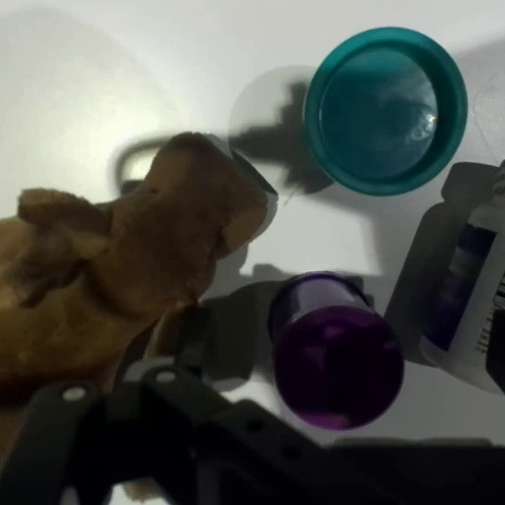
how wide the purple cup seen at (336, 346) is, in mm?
43 mm.
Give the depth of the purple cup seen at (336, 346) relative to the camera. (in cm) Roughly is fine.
17 cm.
